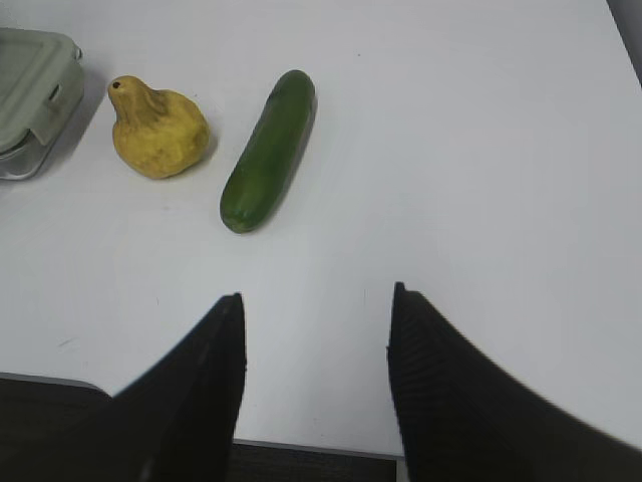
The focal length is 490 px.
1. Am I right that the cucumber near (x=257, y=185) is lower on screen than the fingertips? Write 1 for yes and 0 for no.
0.
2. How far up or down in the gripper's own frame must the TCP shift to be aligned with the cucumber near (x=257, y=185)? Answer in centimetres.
The gripper should go 5cm down.
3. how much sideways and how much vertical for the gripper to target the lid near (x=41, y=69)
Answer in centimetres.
22cm left and 2cm up.
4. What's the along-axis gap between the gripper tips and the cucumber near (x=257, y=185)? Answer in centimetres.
About 25cm along the axis.
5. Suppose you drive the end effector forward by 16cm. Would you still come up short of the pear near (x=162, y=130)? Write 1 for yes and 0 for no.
1
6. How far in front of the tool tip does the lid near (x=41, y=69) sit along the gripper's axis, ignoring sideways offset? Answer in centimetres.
Roughly 33cm ahead of the tips.
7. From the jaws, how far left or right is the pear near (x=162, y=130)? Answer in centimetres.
From here, 11cm left.
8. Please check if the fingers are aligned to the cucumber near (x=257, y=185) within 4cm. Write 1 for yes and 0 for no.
0
